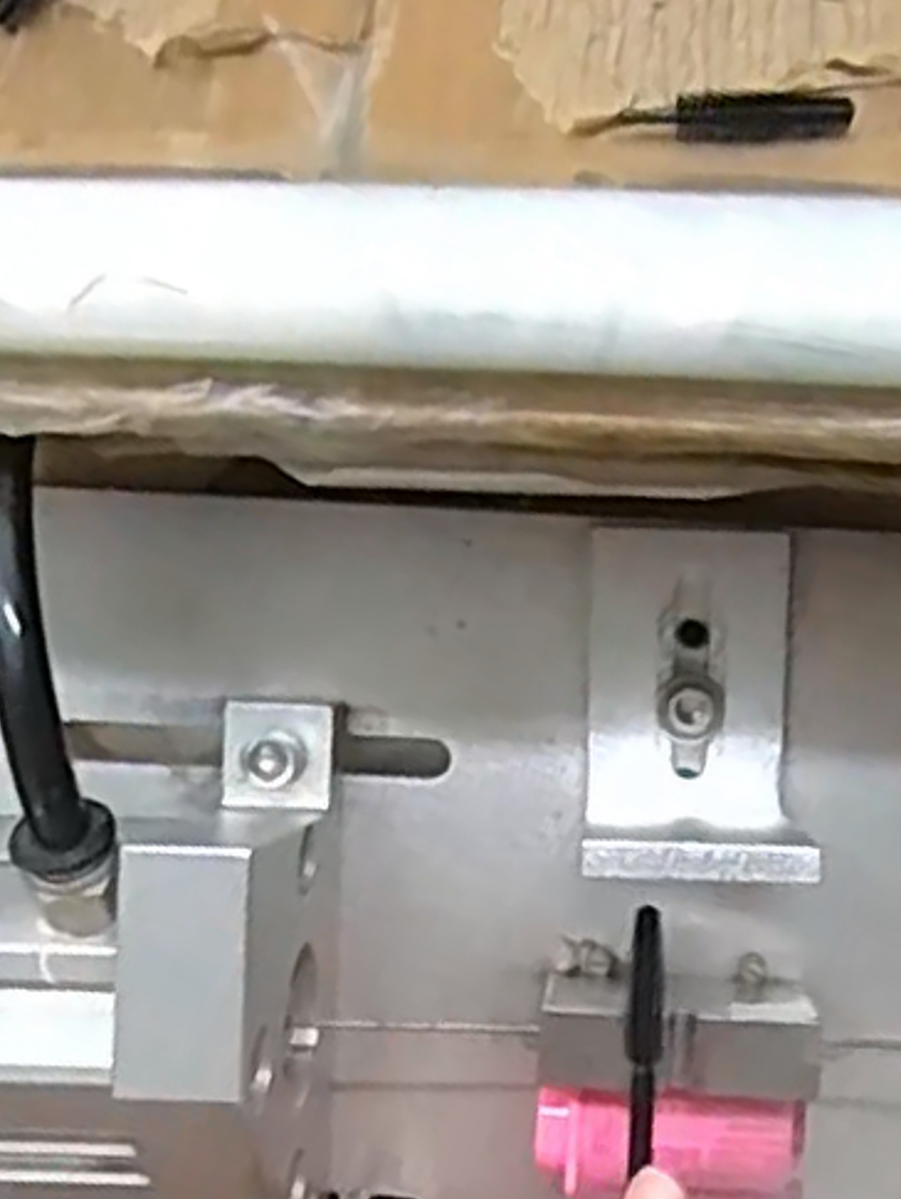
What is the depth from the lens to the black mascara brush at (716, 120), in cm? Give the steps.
Edges: (580, 127), (852, 122)
Real size parallel to the image plane ~ 4.0 cm
Size in the image = sqrt((852 - 580)**2 + (127 - 122)**2) = 272 px
Focal length ~ 1430 px
Depth = focal length * real size / size in the image = 1430 * 4.0 / 272 = 21.0 cm
